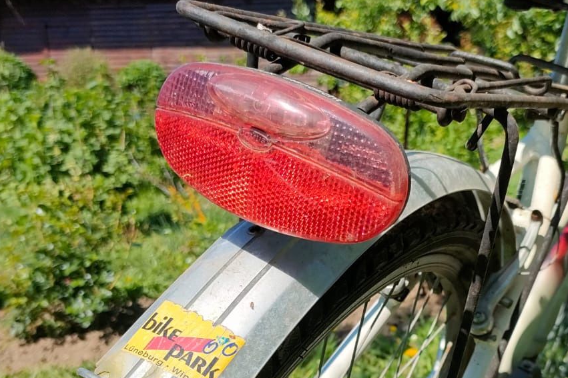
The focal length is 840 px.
Input: What is the direct line distance between the rear mudguard at x=249, y=307 and the taillight at x=281, y=154? No need to be exact. Don't use digits.
Output: Eight centimetres.
Input: From the camera, how far is the rear mudguard? No need to be exact. Don't use digits.
Output: Forty-three centimetres.
Input: Can u tell how long the taillight is
No need to be exact. Don't use digits.
Output: Thirteen centimetres.
